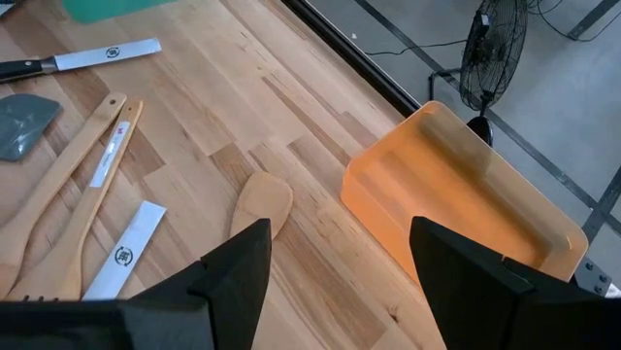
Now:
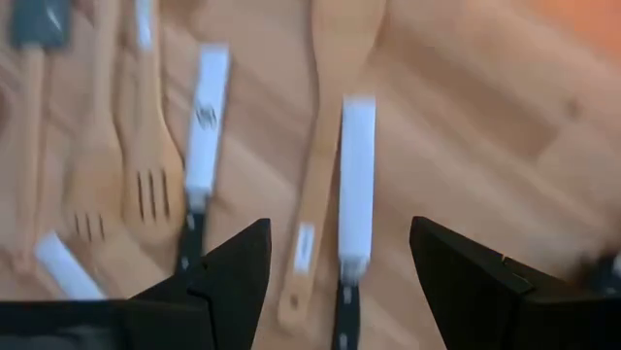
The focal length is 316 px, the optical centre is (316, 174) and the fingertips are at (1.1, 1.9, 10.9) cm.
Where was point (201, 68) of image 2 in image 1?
[136, 215]
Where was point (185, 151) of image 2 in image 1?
[89, 281]
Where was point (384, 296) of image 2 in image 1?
out of view
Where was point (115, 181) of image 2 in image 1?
out of view
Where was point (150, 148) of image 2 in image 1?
[55, 271]
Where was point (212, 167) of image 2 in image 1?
[116, 294]
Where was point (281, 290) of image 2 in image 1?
out of view
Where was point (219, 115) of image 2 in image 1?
[138, 255]
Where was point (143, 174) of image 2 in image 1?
[32, 297]
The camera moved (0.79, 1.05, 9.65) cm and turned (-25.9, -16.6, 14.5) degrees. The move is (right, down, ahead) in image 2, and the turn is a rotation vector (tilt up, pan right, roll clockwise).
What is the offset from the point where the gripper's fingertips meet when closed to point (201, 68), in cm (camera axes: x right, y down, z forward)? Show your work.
Match in image 1: (136, 215)
Lens distortion: small
With the camera's turn undone = (136, 215) rotated by (25.9, 16.6, -14.5) degrees = (238, 102)
Disparity in x = 238 - 201 = 37 px
Pixels from centre = 238 - 316 = -78 px
Depth = (focal length * move right - pixels from centre * move ahead) / disparity = (316 * 0.79 - (-78) * 9.65) / 37 = (249.64 - (-752.7)) / 37 = 1002.34 / 37 = 27.1 cm
Right of the camera ~ -10.0 cm
Down from the camera ~ -9.1 cm
From the fingertips = (right, down, depth) - fingertips = (-10.0, -9.1, 27.1) - (1.1, 1.9, 10.9) = (-11.1, -11.0, 16.2) cm
Between the fingers? no
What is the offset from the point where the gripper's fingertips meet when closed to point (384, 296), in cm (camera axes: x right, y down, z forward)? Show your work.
Match in image 1: out of view, so can't triangulate
Depth by eye ~ 25.3 cm
Right of the camera = (x - centre x) * depth / focal length = (384 - 316) * 25.3 / 316 = 5.4 cm
Down from the camera = (y - centre y) * depth / focal length = (296 - 174) * 25.3 / 316 = 9.8 cm
From the fingertips = (right, down, depth) - fingertips = (5.4, 9.8, 25.3) - (1.1, 1.9, 10.9) = (4.3, 7.9, 14.4) cm
Between the fingers? no
